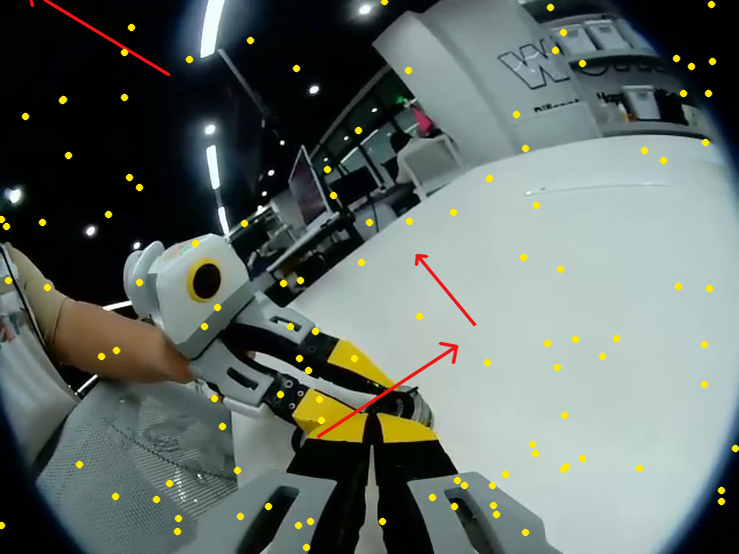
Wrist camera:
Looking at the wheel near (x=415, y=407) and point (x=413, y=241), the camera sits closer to the wheel near (x=415, y=407).
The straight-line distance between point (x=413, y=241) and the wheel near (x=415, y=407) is 37.4 cm.
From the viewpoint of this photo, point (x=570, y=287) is 14.7 cm away.
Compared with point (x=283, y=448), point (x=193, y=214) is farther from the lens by 281.0 cm.
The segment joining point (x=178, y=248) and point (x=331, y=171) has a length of 448.3 cm.
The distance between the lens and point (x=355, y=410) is 12.7 cm.
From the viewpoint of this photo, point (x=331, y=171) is 399.4 cm away.
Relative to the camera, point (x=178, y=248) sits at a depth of 12.5 cm.
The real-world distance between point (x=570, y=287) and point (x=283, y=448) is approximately 27.5 cm.
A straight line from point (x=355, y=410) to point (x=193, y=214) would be 425.5 cm long.
